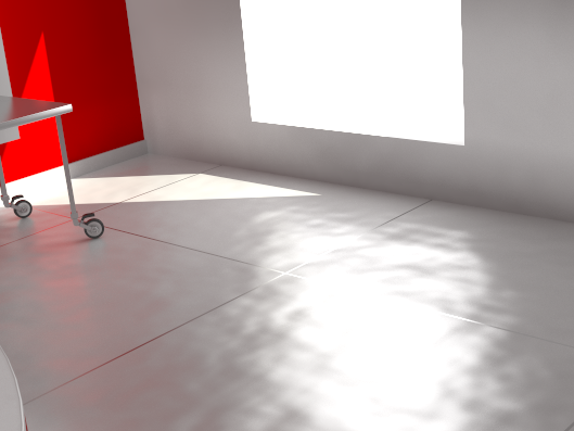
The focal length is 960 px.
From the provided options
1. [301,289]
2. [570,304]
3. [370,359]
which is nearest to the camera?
[370,359]

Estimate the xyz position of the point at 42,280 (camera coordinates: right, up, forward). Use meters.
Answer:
(-1.09, -0.29, 4.24)

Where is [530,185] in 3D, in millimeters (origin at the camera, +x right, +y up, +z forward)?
(1107, 138, 4456)

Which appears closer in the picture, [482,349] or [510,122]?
[482,349]

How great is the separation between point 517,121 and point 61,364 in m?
2.30

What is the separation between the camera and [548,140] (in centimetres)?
433

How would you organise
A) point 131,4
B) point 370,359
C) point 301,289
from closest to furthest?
point 370,359 < point 301,289 < point 131,4

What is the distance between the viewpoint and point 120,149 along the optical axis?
6.09 meters

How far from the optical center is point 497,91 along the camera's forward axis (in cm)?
443

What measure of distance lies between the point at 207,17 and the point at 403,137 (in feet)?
4.70

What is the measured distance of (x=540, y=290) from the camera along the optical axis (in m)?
3.71

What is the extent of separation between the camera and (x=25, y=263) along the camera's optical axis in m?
4.48

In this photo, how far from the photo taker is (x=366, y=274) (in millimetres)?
4002

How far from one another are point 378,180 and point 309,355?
6.12 ft

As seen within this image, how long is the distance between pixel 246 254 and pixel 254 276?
27 cm

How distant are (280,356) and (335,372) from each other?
0.78 feet

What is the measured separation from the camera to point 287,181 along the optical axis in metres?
5.37

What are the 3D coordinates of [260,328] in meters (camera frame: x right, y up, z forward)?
(-0.10, -0.42, 3.59)

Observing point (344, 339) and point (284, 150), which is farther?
point (284, 150)

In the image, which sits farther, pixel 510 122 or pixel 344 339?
pixel 510 122

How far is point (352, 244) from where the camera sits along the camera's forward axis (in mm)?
4343

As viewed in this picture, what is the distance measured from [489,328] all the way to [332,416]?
784 millimetres

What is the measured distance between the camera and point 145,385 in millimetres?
3229
